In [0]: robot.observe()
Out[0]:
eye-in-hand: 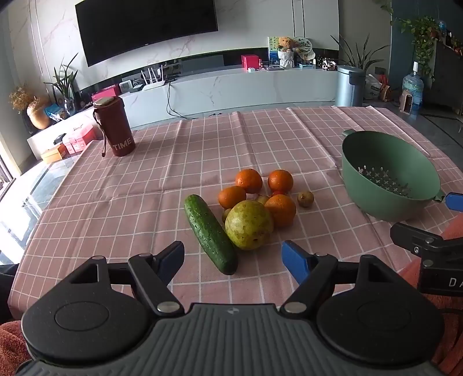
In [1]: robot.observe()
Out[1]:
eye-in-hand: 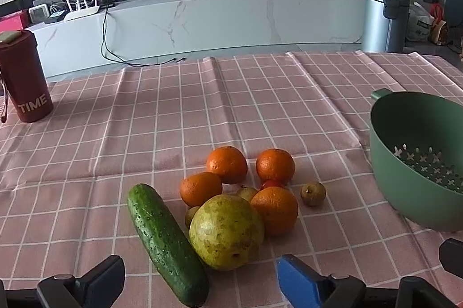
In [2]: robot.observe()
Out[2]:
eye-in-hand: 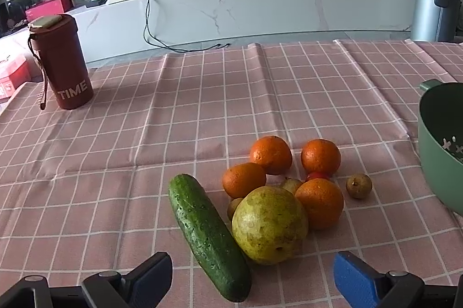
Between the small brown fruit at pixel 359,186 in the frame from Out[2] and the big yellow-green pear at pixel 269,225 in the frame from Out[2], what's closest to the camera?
big yellow-green pear
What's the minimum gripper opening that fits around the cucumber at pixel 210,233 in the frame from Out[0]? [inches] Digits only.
1.5
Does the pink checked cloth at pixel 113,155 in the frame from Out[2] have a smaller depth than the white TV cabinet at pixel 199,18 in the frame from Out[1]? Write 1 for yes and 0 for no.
1
